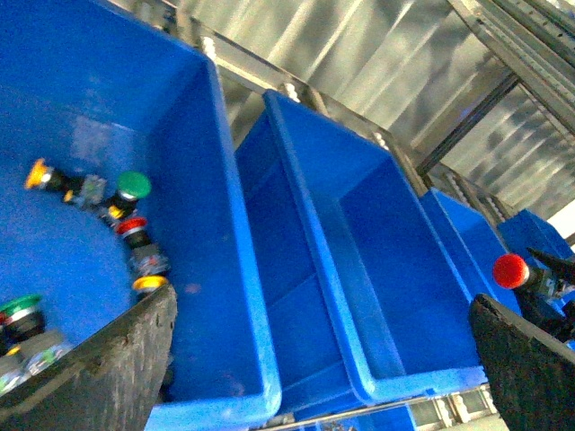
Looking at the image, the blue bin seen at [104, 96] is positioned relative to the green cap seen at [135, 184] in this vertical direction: up.
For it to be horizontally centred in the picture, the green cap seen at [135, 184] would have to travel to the right.
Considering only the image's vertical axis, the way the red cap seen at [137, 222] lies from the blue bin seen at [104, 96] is down.
